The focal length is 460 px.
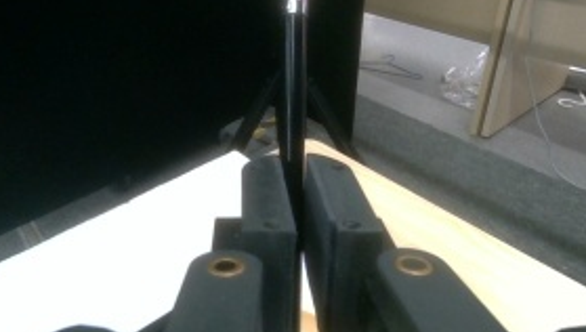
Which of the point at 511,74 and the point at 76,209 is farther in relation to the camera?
the point at 511,74

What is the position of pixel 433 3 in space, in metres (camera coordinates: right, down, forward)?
(0.499, -0.584, 1.681)

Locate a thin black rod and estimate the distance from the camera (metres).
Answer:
(293, 89), 0.095 metres

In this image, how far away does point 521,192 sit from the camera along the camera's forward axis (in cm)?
154.0

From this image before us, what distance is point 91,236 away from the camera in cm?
37.6

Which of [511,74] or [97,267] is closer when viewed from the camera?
[97,267]

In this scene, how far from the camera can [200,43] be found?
1.200 meters

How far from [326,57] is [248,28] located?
0.241m

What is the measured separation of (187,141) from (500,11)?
1.058 meters

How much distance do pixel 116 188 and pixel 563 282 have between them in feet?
3.559

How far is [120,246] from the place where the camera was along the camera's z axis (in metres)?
0.367

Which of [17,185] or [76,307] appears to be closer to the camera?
[76,307]

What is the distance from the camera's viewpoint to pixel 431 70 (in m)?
2.274

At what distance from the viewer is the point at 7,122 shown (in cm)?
92.3

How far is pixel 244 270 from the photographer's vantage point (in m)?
0.068

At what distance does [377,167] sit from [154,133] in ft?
2.678

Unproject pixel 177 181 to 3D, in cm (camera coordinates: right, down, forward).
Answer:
(-11.3, 1.5, 43.8)

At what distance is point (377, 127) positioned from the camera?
1875 millimetres
